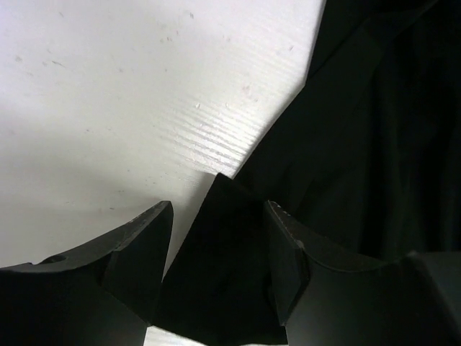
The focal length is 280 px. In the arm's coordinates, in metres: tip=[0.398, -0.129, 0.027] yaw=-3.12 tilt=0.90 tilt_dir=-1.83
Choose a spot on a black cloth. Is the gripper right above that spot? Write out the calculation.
Black cloth: pixel (359, 158)
Spot straight below the gripper: (210, 205)
Offset right in the picture ≈ 0.103 m
Offset up in the picture ≈ 0.027 m
Picture right, in the arm's axes = (cos(yaw), sin(yaw)) = (cos(-3.12), sin(-3.12)) = (-1.000, -0.022)
Picture up, in the arm's axes = (-sin(yaw), cos(yaw)) = (0.022, -1.000)
Move = offset right × picture right + offset up × picture up = 0.103 × (-1.000, -0.022) + 0.027 × (0.022, -1.000) = (-0.102, -0.029) m
Goal = tip + move = (0.398, -0.129) + (-0.102, -0.029) = (0.296, -0.158) m
Distance to move = √((-0.102)² + (-0.029)²) = 0.106 m
Lined up (within 0.02 m)? 0.106 ≥ 0.02, so no
